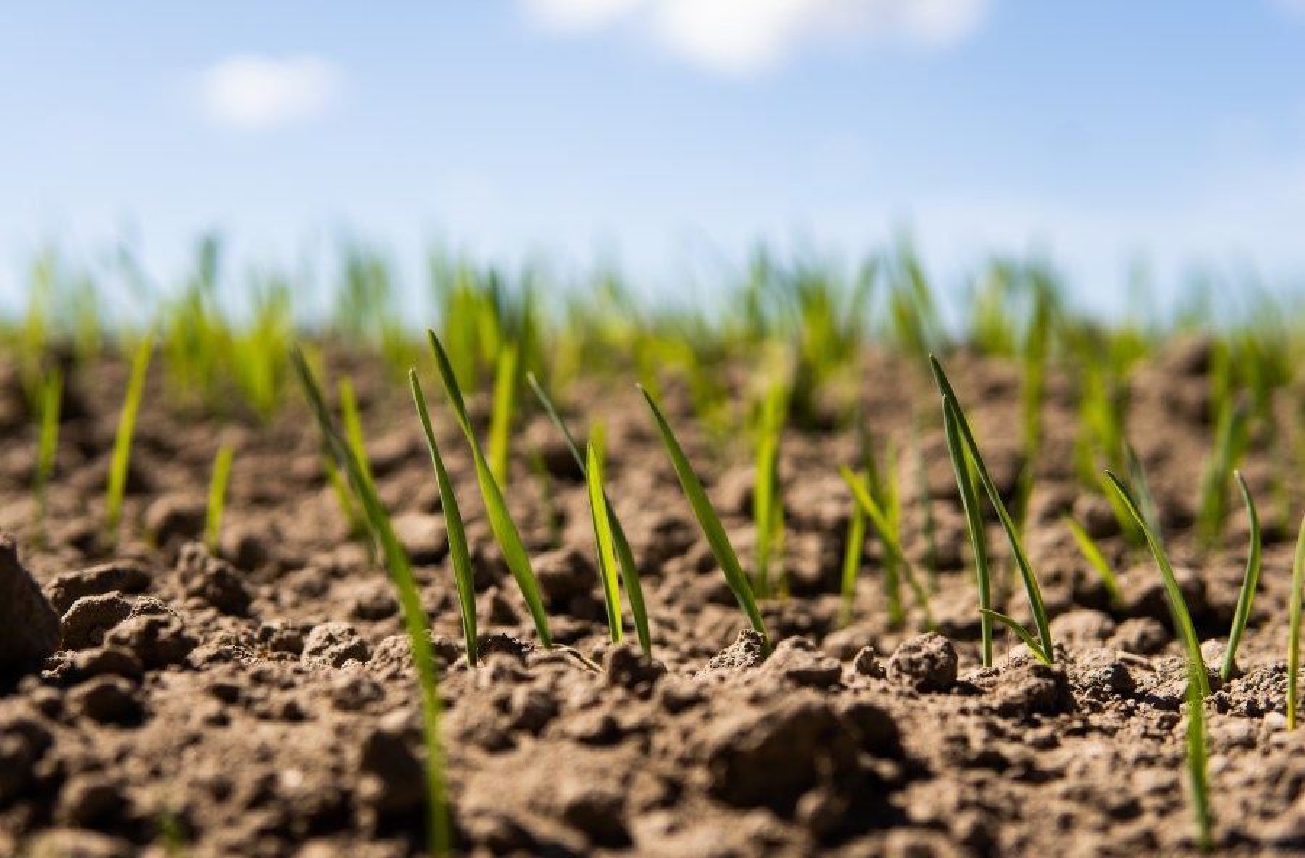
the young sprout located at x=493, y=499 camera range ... 373 millimetres
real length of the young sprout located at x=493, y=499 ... 70 millimetres
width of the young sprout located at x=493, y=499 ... 4 millimetres
